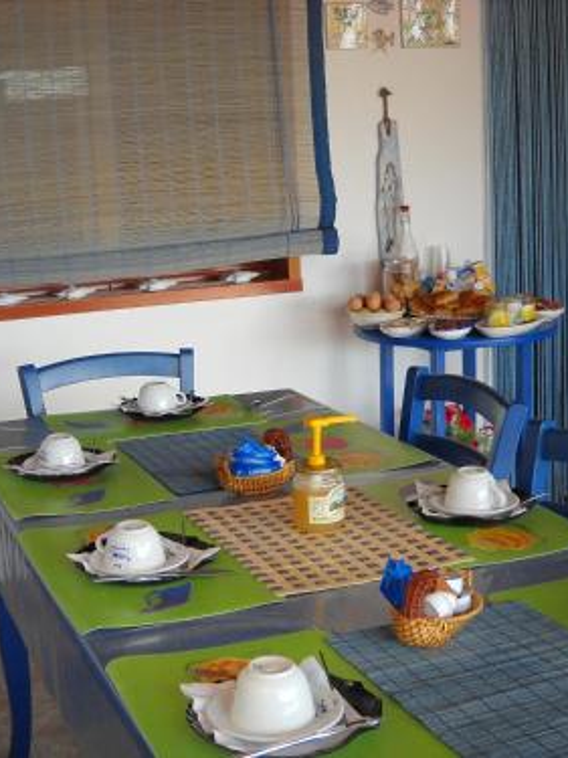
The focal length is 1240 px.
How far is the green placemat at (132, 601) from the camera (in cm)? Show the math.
Edges: (21, 535), (274, 599)
Actual size: about 33.4 cm
Apparent size = sqrt((274 - 21)^2 + (599 - 535)^2) = 261 px
Depth = focal length * actual size / apparent size = 1240 * 33.4 / 261 = 158.7 cm
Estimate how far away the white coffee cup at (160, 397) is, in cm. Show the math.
Edges: (136, 398), (185, 398)
Actual size: about 10.2 cm
Apparent size = 185 - 136 = 49 px
Depth = focal length * actual size / apparent size = 1240 * 10.2 / 49 = 258.1 cm
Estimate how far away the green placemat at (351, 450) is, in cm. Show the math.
Edges: (295, 457), (434, 459)
Actual size: about 25.4 cm
Apparent size = sqrt((434 - 295)^2 + (459 - 457)^2) = 139 px
Depth = focal length * actual size / apparent size = 1240 * 25.4 / 139 = 226.6 cm
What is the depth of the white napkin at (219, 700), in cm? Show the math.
Edges: (195, 731), (343, 698)
Actual size: about 15.3 cm
Apparent size = sqrt((343 - 195)^2 + (731 - 698)^2) = 152 px
Depth = focal length * actual size / apparent size = 1240 * 15.3 / 152 = 124.8 cm
